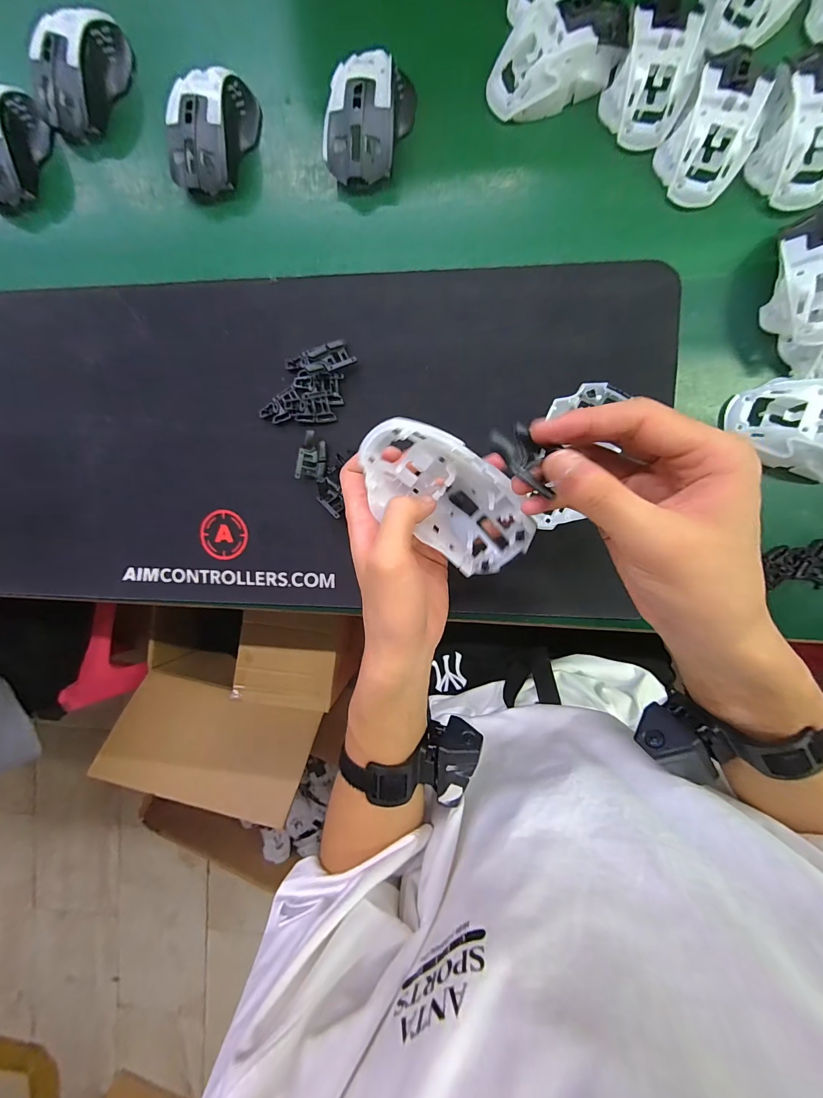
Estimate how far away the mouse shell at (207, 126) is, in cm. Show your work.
Edge pixels: (213, 66), (213, 201)
Real span ~ 12.3 cm
Span in pixels = 201 - 66 = 135 px
Focal length ~ 380 px
Depth = focal length * real span / span in pixels = 380 * 12.3 / 135 = 34.6 cm
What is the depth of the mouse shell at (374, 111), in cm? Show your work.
Edge pixels: (381, 48), (357, 192)
Real span ~ 12.6 cm
Span in pixels = sqrt((381 - 357)**2 + (192 - 48)**2) = 146 px
Depth = focal length * real span / span in pixels = 380 * 12.6 / 146 = 32.8 cm
